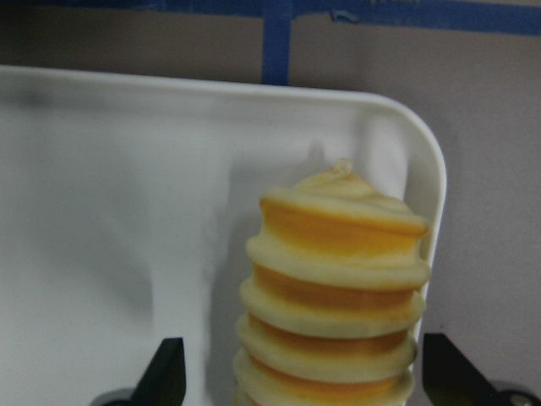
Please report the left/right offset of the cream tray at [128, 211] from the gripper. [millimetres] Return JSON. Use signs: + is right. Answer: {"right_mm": -69}
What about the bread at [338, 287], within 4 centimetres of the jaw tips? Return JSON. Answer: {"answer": false}
